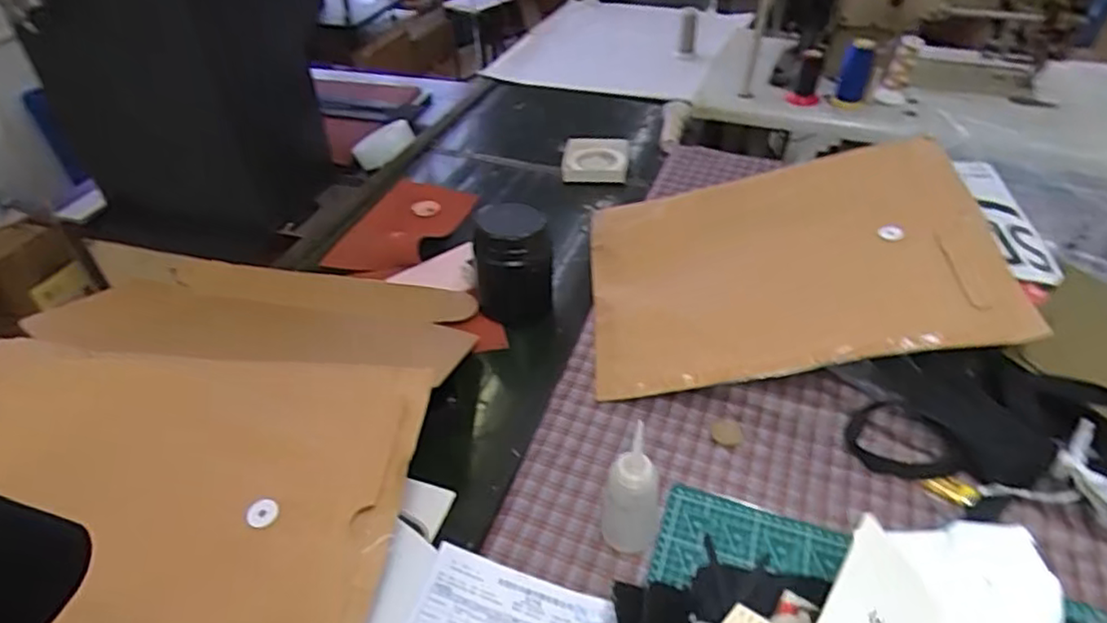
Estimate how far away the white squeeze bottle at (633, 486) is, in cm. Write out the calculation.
Edge pixels: (637, 419), (630, 554)
Actual size ~ 12.9 cm
Size in pixels = sqrt((637 - 630)**2 + (554 - 419)**2) = 135 px
Focal length ~ 640 px
Depth = focal length * actual size / size in pixels = 640 * 12.9 / 135 = 61.2 cm
